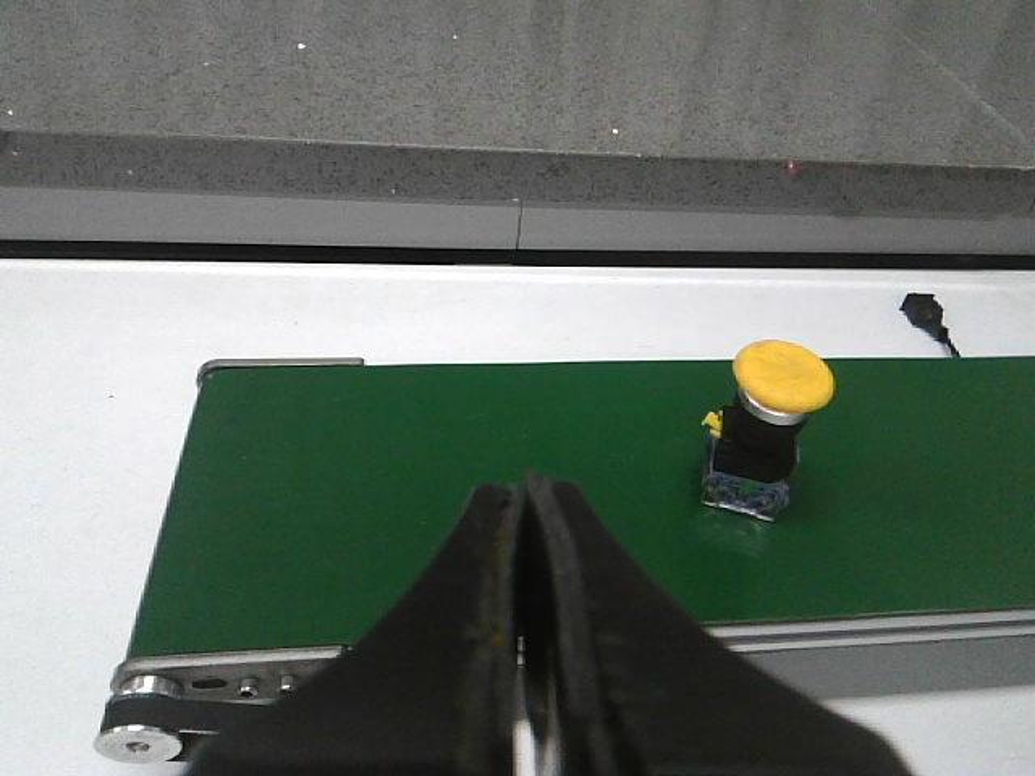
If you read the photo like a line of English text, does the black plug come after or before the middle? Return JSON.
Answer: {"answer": "after"}
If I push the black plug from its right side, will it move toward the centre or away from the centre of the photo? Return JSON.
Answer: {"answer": "toward the centre"}
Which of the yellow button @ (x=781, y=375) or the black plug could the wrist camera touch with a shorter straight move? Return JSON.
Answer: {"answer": "the yellow button"}
